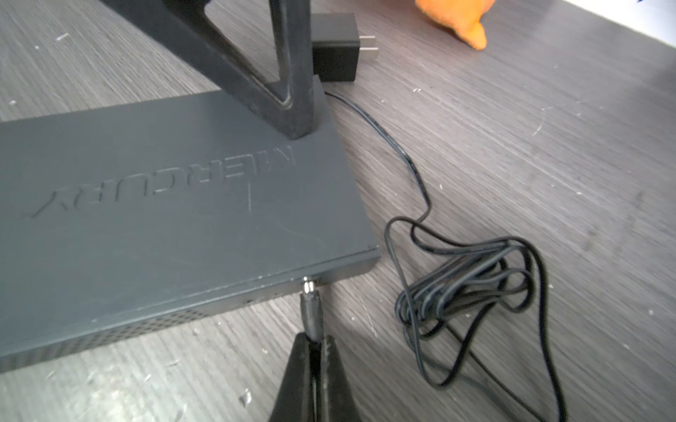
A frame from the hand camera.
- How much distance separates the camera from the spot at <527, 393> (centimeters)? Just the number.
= 10
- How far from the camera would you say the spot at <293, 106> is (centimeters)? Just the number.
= 11
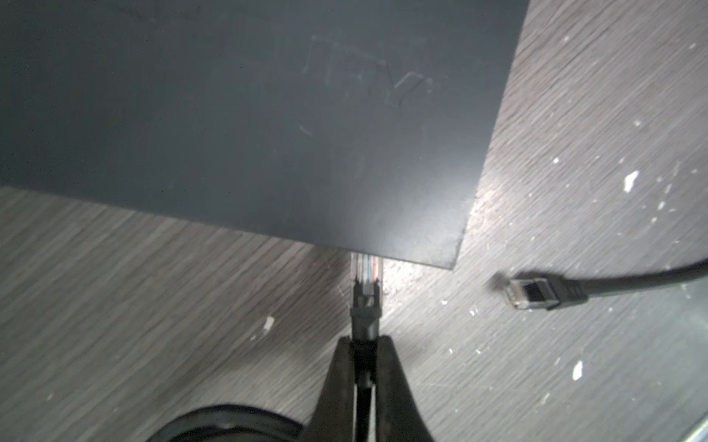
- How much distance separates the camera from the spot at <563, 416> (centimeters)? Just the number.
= 15
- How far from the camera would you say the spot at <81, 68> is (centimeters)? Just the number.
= 6
